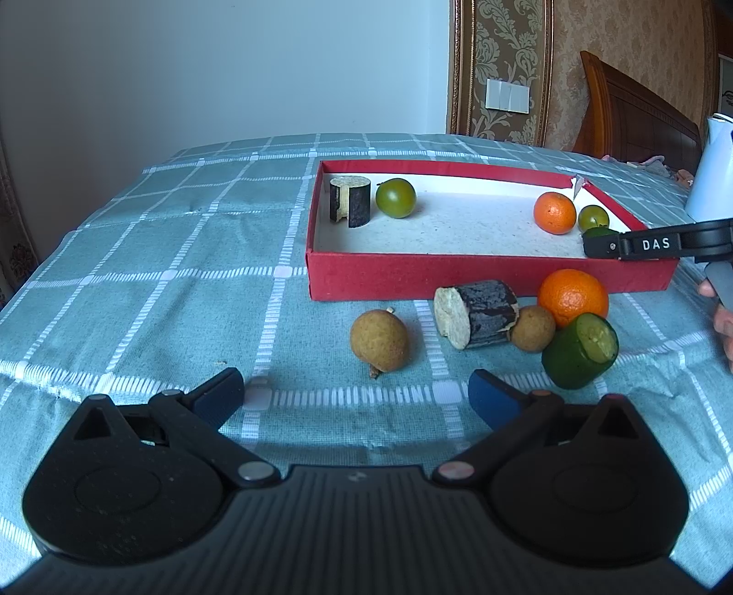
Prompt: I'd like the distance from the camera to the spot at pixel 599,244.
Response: 20.5 centimetres

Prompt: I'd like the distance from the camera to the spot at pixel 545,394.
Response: 9.2 centimetres

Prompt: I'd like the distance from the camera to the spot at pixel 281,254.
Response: 24.7 centimetres

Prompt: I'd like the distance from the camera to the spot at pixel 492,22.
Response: 65.4 centimetres

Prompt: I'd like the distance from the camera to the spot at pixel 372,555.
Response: 4.0 centimetres

